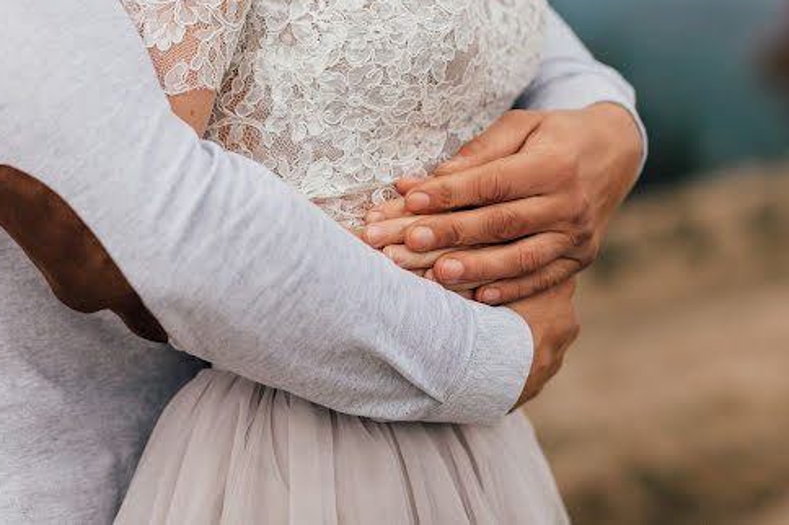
**Not the pixel distance, the real one: how far is the sweater cuff at (x=491, y=369) from point (x=100, y=22)?**
My estimate is 15.1 inches.

**What's the distance to point (x=248, y=217) from the camera position?**
I'd estimate 36.1 inches.

**Do you think point (x=100, y=22) or the sweater cuff at (x=491, y=369) is closer to the camera?**
Point (x=100, y=22) is in front.

